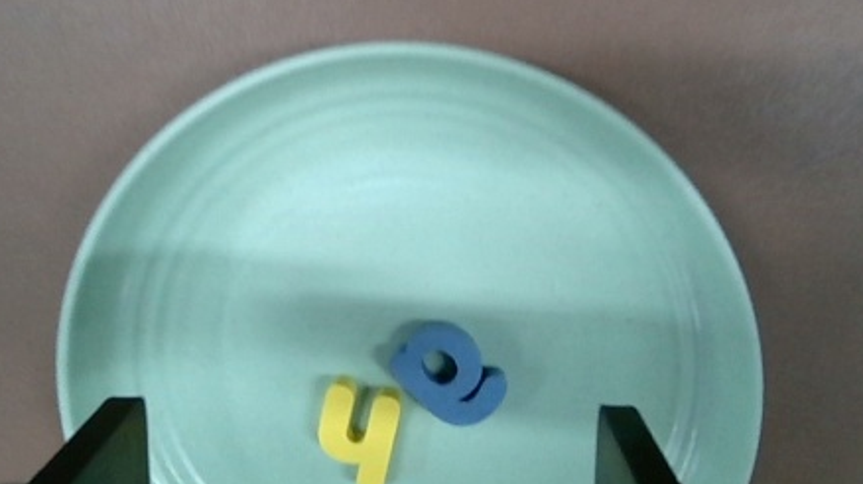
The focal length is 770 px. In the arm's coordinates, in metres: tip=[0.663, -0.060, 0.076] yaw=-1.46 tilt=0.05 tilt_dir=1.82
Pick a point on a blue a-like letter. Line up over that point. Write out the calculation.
Blue a-like letter: pixel (452, 374)
Where the gripper would land: (399, 333)
Offset right in the image ≈ 0.016 m
Offset up in the image ≈ -0.012 m
Image right, in the arm's axes = (cos(yaw), sin(yaw)) = (cos(-1.46), sin(-1.46)) = (0.111, -0.994)
Image up, in the arm's axes = (-sin(yaw), cos(yaw)) = (0.994, 0.111)
Move = offset right * image right + offset up * image up = 0.016 * (0.111, -0.994) + (-0.012) * (0.994, 0.111) = (-0.010, -0.017) m
Target = tip + move = (0.663, -0.060) + (-0.010, -0.017) = (0.653, -0.077) m
Distance to move = sqrt((-0.010)^2 + (-0.017)^2) = 0.01972 m
Lined up before the move (within 0.02 m)? 0.01972 < 0.02, so yes
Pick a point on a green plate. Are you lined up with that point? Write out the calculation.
Green plate: pixel (375, 136)
Where the gripper would land: (399, 333)
Offset right in the image ≈ -0.006 m
Offset up in the image ≈ 0.062 m
Image right, in the arm's axes = (cos(yaw), sin(yaw)) = (cos(-1.46), sin(-1.46)) = (0.111, -0.994)
Image up, in the arm's axes = (-sin(yaw), cos(yaw)) = (0.994, 0.111)
Move = offset right * image right + offset up * image up = -0.006 * (0.111, -0.994) + 0.062 * (0.994, 0.111) = (0.061, 0.013) m
Target = tip + move = (0.663, -0.060) + (0.061, 0.013) = (0.724, -0.047) m
Distance to move = sqrt(0.061^2 + 0.013^2) = 0.062 m
Lined up (within 0.02 m)? 0.062 >= 0.02, so no
